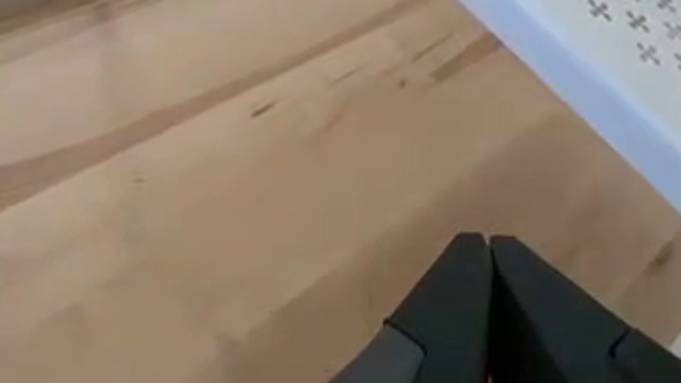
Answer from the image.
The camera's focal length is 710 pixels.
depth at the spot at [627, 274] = 12.5 inches.
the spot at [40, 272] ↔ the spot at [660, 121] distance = 8.1 inches.
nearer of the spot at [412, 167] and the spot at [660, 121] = The spot at [660, 121].
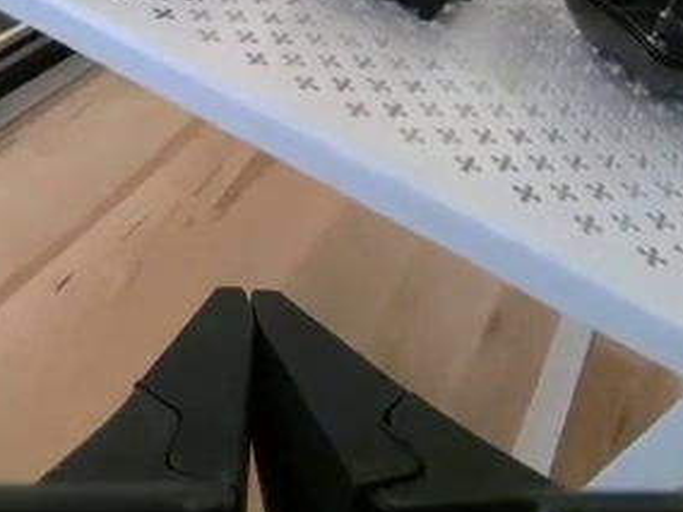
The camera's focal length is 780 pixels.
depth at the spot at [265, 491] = 3.7 inches.
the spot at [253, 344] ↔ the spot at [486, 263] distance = 4.7 inches.
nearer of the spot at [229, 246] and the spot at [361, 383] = The spot at [361, 383].
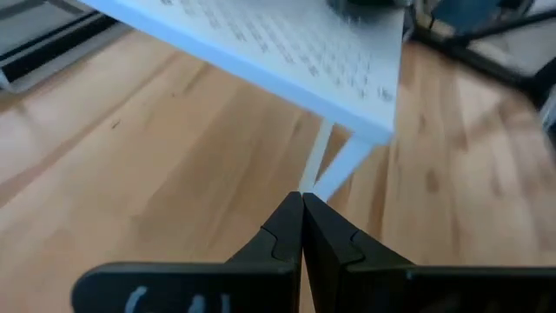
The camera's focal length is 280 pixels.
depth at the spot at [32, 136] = 9.8 inches.
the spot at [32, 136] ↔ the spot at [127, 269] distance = 11.7 inches.
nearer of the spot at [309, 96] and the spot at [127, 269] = The spot at [127, 269].
